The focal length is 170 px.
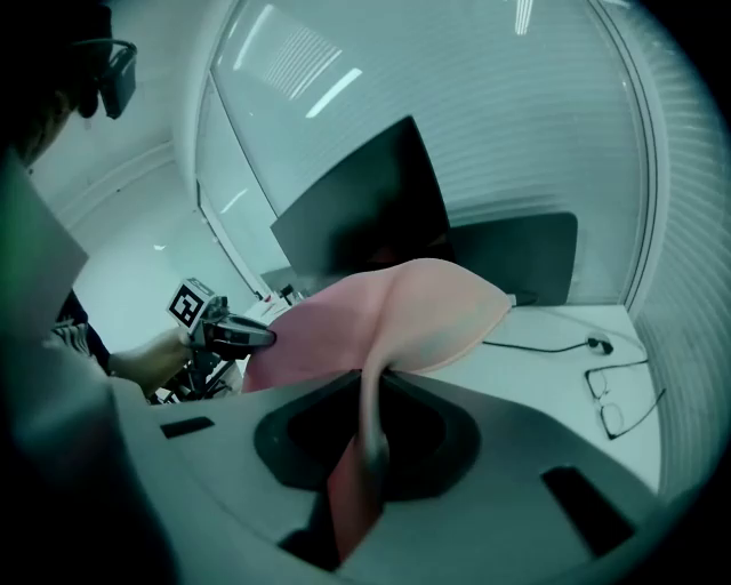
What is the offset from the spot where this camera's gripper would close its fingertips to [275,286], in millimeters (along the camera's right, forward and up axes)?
(-777, 1251, 59)

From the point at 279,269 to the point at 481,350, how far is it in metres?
1.230

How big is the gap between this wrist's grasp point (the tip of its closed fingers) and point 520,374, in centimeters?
36.9

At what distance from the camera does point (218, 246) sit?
2.179m

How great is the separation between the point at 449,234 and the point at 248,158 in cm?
99.6

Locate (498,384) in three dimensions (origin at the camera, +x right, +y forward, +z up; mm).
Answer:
(261, 271, -196)

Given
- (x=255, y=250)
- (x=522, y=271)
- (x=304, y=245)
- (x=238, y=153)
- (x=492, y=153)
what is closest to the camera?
(x=492, y=153)

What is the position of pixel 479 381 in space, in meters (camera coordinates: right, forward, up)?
(0.231, 0.299, -0.197)

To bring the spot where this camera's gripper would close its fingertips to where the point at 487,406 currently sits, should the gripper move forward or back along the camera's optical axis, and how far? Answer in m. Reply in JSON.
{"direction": "back", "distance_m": 0.050}

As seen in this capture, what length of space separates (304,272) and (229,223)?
4.562ft

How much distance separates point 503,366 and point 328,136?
0.739 m

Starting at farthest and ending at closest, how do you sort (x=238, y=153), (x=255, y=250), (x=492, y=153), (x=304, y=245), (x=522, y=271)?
(x=255, y=250), (x=238, y=153), (x=304, y=245), (x=522, y=271), (x=492, y=153)

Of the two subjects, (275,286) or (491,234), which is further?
(275,286)

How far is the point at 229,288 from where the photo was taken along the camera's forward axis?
2.334m

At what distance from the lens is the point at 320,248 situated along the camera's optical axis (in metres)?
0.457

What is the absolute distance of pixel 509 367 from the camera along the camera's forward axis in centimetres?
28.2

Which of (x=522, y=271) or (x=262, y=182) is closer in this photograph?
(x=522, y=271)

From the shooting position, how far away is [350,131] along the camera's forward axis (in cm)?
36.9

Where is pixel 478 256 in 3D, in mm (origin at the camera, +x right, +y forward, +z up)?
(257, 364, 72)

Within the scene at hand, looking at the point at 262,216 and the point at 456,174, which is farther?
the point at 262,216

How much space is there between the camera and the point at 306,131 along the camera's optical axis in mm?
423

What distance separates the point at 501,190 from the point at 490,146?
0.307 feet

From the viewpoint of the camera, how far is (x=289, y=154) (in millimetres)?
514

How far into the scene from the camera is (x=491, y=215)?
0.319 metres

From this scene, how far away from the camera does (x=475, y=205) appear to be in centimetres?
34.0

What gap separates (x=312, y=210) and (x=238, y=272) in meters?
2.845

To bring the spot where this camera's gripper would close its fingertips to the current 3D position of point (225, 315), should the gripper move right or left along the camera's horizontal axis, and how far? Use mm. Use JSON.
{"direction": "left", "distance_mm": 260}
